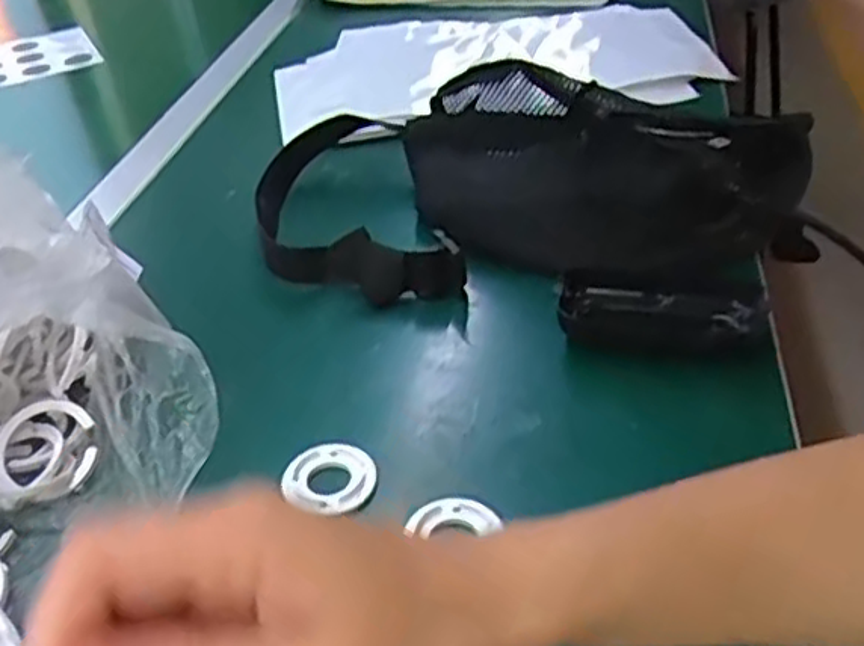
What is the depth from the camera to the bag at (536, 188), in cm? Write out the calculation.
Edges: (266, 170), (817, 255)
Actual size across the line of sight: about 36.3 cm
Size in pixels = sqrt((817 - 266)^2 + (255 - 170)^2) = 558 px
Focal length: about 870 px
Depth = focal length * actual size / size in pixels = 870 * 36.3 / 558 = 56.6 cm
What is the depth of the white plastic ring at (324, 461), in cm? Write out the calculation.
Edges: (280, 478), (377, 478)
Actual size across the line of sight: about 4.7 cm
Size in pixels = 377 - 280 = 97 px
Depth = focal length * actual size / size in pixels = 870 * 4.7 / 97 = 42.2 cm
